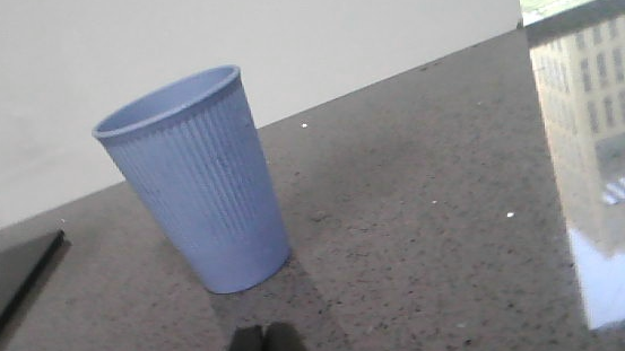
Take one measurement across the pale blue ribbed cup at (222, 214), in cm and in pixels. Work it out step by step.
Real size ≈ 12.9 cm
Edge pixels: (159, 89), (257, 284)
Size in pixels = √((257 − 159)² + (284 − 89)²) = 218 px
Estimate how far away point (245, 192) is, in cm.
28.0
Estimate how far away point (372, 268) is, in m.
0.276
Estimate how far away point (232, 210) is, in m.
0.279
